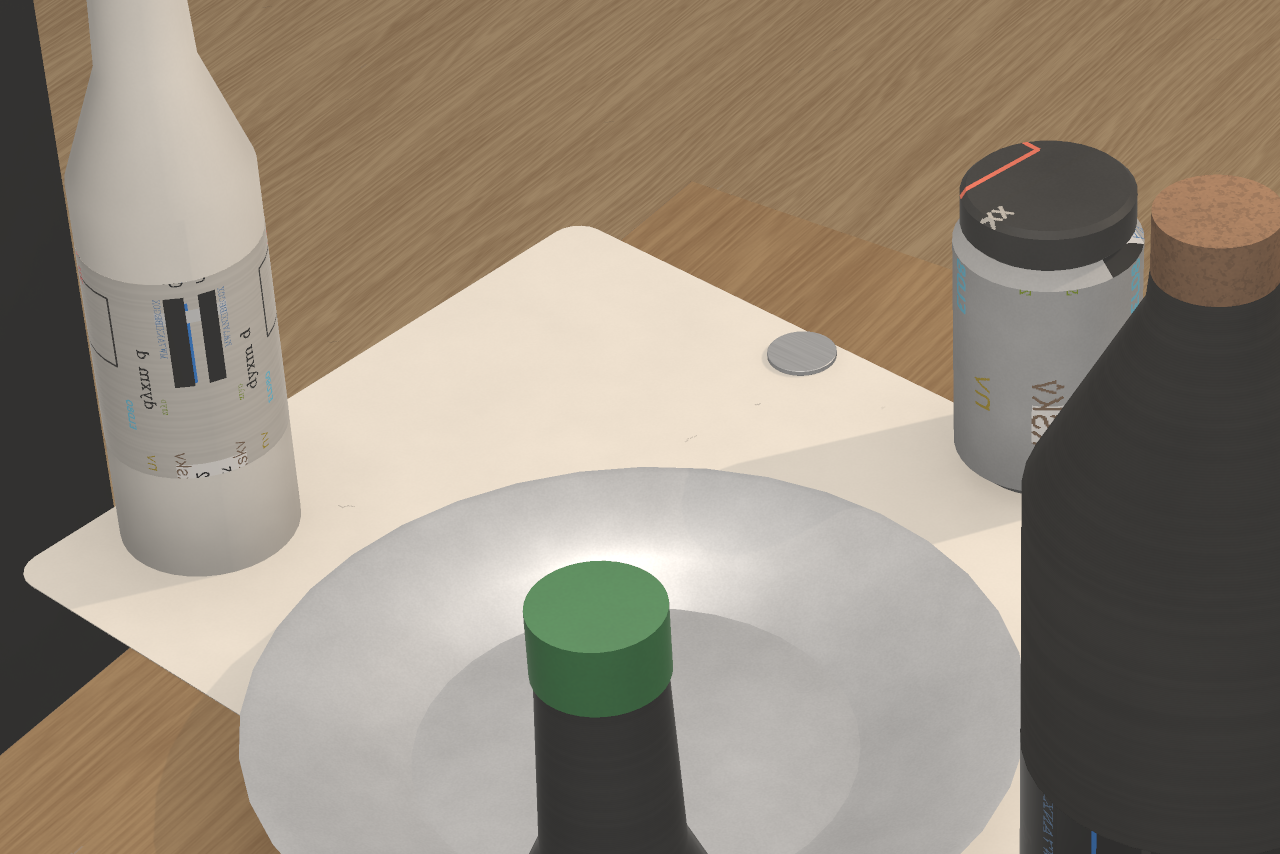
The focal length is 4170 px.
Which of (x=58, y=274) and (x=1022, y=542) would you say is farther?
(x=58, y=274)

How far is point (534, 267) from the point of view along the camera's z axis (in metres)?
1.487

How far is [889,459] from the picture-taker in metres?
1.385

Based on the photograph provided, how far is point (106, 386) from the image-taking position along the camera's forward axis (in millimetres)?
1323

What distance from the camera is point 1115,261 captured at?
131.6 cm

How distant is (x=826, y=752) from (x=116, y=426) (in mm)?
253

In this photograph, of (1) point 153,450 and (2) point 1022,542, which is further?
(1) point 153,450

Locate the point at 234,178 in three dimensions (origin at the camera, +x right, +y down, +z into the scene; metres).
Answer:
(-0.125, -0.076, 1.281)

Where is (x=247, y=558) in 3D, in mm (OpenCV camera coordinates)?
(-127, 43, 1354)

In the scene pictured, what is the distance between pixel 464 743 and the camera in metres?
1.274

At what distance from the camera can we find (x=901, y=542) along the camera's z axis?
131.5 cm

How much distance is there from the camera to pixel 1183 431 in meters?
0.945

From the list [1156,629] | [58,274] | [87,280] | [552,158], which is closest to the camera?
[1156,629]

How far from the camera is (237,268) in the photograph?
1294mm

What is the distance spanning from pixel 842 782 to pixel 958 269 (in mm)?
181

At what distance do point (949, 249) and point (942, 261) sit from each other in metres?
0.014

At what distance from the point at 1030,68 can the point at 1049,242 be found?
5.248ft
